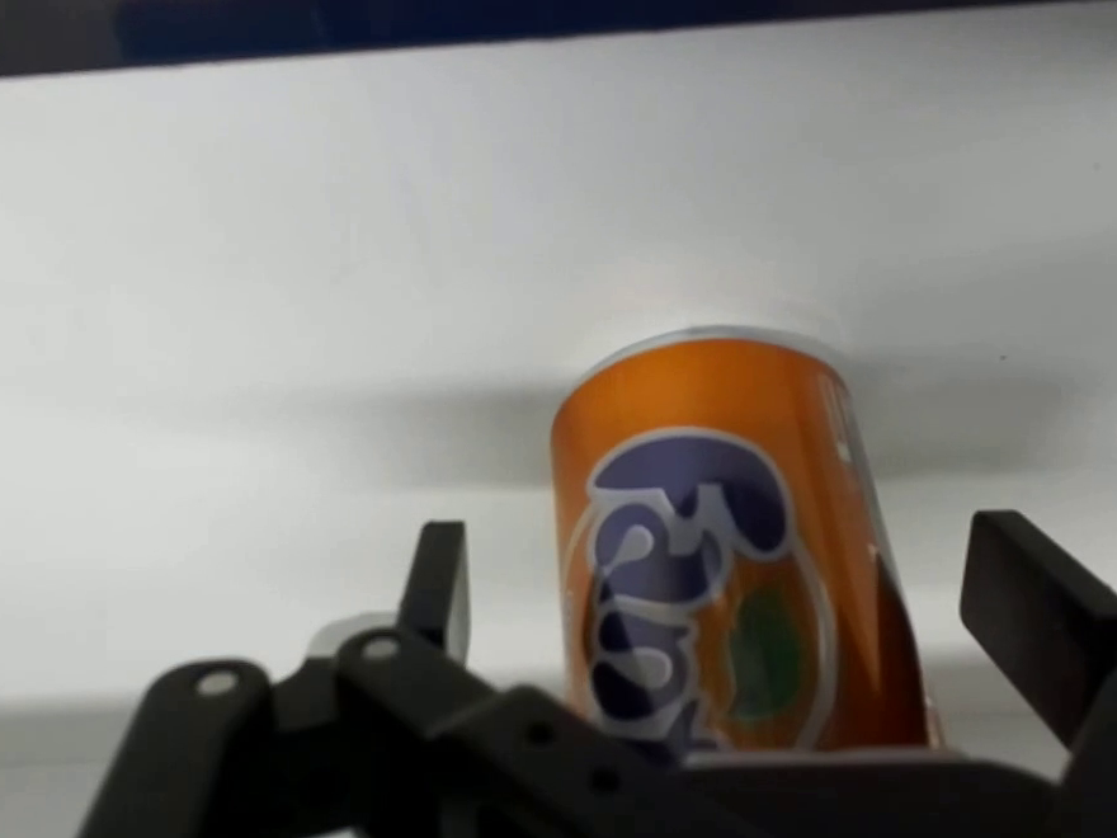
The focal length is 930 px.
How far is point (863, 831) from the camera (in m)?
0.08
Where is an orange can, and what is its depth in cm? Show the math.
Location: (698, 419)
Opposite edges: (559, 557), (884, 533)
Span in the image = sqrt((884 - 559)^2 + (557 - 533)^2) = 326 px
Physical span ≈ 5.2 cm
Depth = focal length * physical span / span in the image = 930 * 5.2 / 326 = 14.8 cm
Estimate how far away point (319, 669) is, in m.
0.12
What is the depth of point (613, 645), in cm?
13.7
